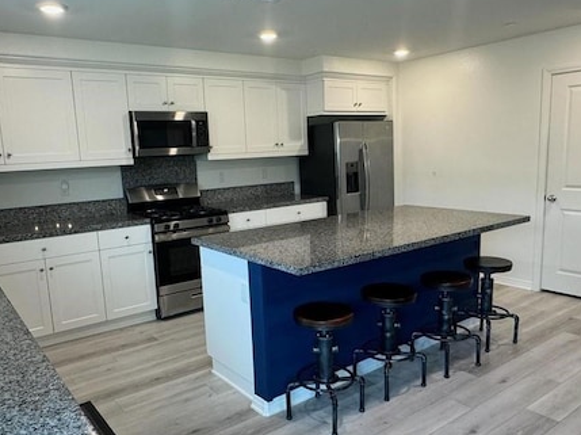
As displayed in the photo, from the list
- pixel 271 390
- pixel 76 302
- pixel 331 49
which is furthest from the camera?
pixel 331 49

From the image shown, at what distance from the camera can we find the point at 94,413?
5.71 feet

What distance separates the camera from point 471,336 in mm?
3203

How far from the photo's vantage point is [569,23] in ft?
13.3

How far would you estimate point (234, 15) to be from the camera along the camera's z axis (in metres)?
3.28

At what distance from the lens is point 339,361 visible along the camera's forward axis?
9.64ft

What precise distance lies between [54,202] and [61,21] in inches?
61.6

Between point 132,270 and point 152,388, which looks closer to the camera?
point 152,388

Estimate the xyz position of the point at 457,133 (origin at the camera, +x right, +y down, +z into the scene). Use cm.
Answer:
(176, -89, 510)

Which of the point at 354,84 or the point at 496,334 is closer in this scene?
the point at 496,334

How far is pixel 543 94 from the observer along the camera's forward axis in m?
4.37

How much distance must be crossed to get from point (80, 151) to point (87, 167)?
0.20 metres

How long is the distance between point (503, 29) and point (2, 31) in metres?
3.97

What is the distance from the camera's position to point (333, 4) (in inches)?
124

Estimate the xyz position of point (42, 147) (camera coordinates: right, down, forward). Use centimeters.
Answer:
(-197, -56, 368)

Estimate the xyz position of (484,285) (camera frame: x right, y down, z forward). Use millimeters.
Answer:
(1422, 501, 3507)

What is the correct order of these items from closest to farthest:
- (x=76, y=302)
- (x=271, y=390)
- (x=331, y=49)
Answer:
(x=271, y=390), (x=76, y=302), (x=331, y=49)

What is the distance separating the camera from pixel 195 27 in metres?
3.57

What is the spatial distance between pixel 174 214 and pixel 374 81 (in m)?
2.79

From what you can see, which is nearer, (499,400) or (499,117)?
(499,400)

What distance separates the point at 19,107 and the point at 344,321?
296 centimetres

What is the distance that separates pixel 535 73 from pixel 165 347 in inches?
158

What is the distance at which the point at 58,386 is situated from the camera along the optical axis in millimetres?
1152
